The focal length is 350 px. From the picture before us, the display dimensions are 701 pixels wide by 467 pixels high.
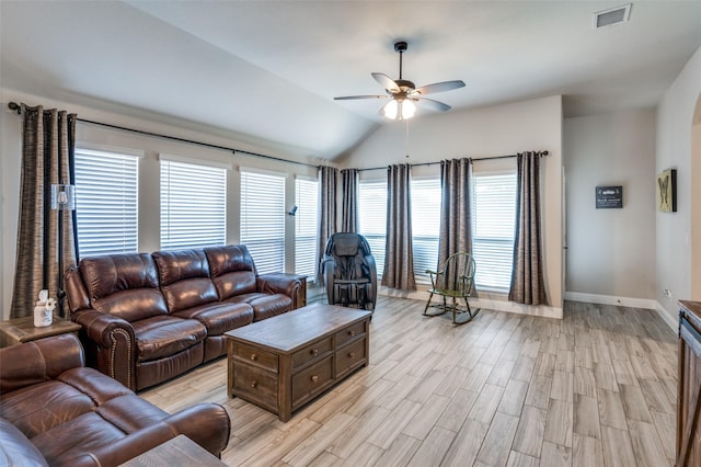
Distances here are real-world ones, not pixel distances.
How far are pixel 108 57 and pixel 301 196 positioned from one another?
3289 mm

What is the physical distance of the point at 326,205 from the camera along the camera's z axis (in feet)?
20.3

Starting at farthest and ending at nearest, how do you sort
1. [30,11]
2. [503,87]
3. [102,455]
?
1. [503,87]
2. [30,11]
3. [102,455]

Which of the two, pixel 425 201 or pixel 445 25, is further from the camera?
pixel 425 201

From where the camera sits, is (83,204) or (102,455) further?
(83,204)

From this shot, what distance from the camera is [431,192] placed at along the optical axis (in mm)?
5773

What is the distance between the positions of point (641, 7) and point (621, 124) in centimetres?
331

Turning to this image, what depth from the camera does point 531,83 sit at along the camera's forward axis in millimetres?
4281

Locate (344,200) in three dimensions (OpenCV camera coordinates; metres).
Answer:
(-0.11, -0.63, 6.52)

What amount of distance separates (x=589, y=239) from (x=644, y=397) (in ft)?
11.7

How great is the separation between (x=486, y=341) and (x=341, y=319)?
6.28ft

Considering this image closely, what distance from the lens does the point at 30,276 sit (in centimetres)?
295

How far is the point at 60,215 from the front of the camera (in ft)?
10.1

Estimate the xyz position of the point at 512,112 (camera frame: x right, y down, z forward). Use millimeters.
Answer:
(2351, -1762, 5051)

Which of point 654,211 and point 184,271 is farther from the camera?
point 654,211

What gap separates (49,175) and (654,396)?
5308 millimetres

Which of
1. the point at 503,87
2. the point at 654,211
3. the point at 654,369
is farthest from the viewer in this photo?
the point at 654,211

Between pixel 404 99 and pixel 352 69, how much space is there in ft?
3.26

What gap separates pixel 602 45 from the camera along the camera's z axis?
10.8ft

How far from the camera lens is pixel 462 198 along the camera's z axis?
5309mm

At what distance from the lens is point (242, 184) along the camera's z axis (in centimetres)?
491

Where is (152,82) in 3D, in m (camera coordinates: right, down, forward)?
(-1.97, -1.50, 3.46)

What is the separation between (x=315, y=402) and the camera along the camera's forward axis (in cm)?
261
